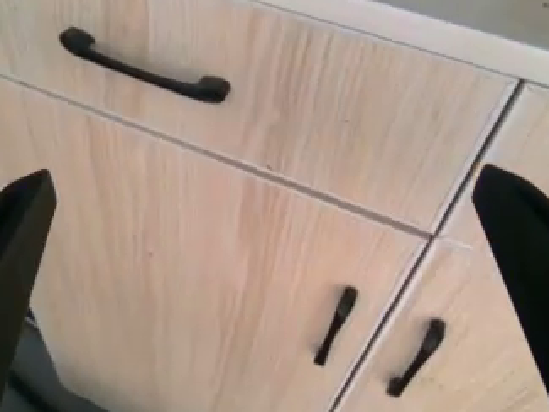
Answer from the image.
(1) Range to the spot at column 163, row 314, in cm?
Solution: 66.5 cm
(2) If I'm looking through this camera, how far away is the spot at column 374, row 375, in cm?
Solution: 58.2 cm
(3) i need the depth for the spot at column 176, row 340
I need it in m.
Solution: 0.701 m
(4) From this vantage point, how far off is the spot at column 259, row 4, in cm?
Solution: 32.3 cm
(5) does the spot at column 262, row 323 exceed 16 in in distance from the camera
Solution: yes
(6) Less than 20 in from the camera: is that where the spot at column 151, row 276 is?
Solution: no
